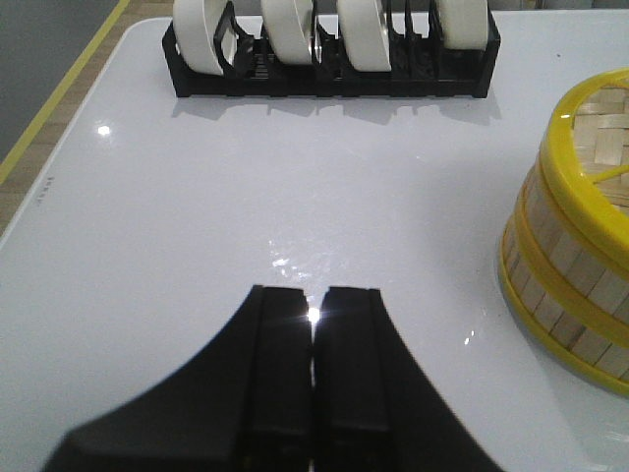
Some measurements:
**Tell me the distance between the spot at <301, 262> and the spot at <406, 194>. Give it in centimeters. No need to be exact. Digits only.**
14

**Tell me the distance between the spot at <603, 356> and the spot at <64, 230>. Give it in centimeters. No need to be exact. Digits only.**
49

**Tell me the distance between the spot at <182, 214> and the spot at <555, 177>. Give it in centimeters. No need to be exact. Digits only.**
35

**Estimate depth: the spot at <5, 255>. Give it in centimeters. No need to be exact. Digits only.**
47

